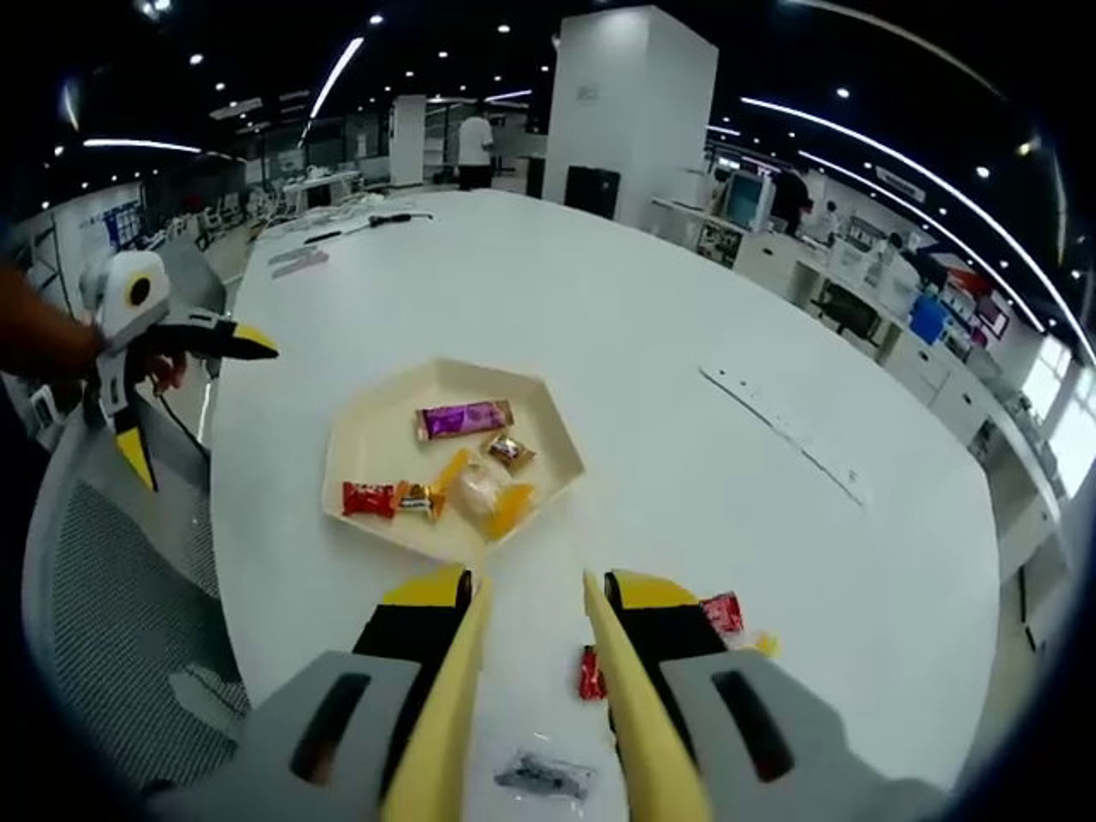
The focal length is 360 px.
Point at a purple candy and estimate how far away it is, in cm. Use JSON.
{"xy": [463, 416], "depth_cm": 31.0}
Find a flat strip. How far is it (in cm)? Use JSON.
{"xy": [788, 437], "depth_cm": 36.7}
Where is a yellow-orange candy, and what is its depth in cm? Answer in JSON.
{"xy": [480, 495], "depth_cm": 24.6}
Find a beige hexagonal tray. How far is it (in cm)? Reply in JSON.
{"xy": [369, 454], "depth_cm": 28.8}
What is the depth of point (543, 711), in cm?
16.2
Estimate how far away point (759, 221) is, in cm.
168.6
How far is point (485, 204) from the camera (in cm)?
122.2
